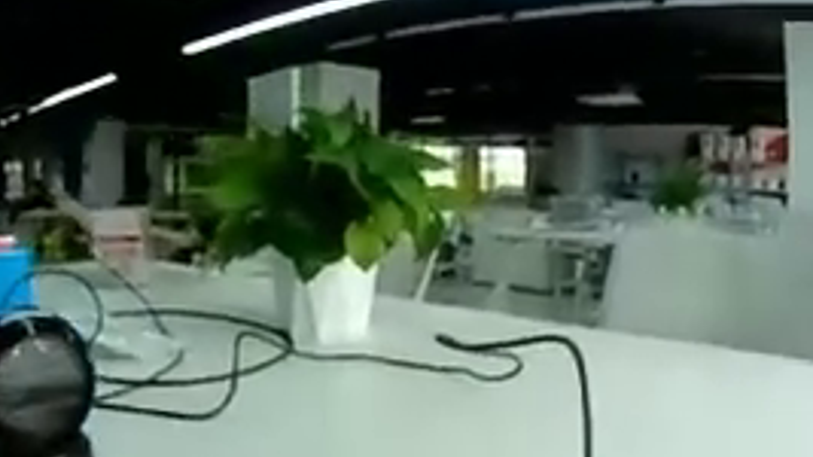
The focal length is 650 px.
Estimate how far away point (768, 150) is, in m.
4.701
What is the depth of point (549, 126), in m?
5.438
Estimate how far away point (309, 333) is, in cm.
87.4
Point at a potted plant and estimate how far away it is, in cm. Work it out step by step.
Location: (321, 190)
Opposite edges: (228, 137), (380, 259)
Apparent size = √((380 − 228)² + (259 − 137)²) = 195 px
Real size ≈ 25.2 cm
Depth = focal length × real size ÷ apparent size = 650 × 25.2 ÷ 195 = 84.0 cm
